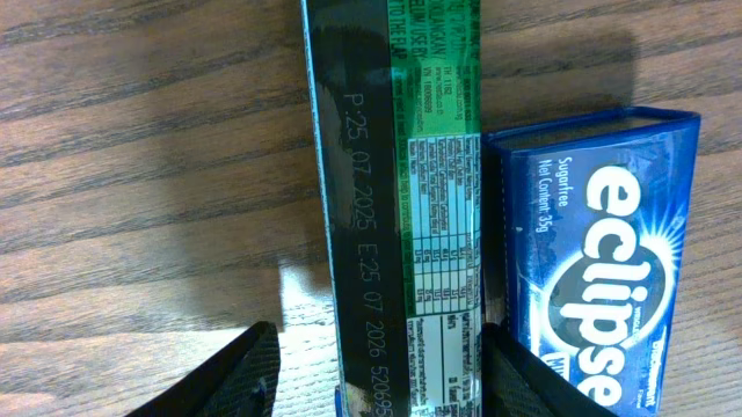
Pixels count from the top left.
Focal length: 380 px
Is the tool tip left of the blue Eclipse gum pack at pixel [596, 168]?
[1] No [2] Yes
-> 2
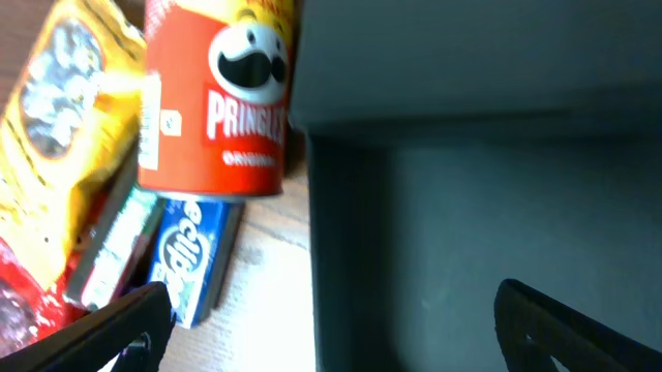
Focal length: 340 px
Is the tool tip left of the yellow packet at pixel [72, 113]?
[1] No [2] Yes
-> 1
